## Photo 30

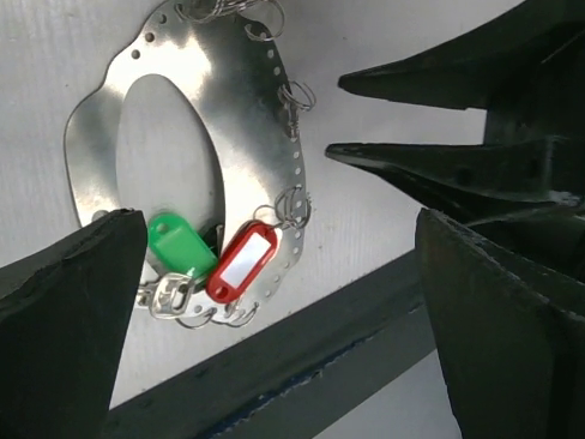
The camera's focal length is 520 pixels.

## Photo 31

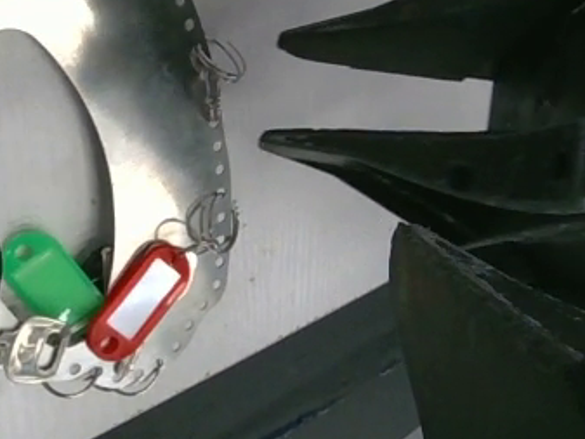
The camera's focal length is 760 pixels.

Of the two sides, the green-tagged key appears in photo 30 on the left.
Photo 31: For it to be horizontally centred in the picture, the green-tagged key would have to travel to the right.
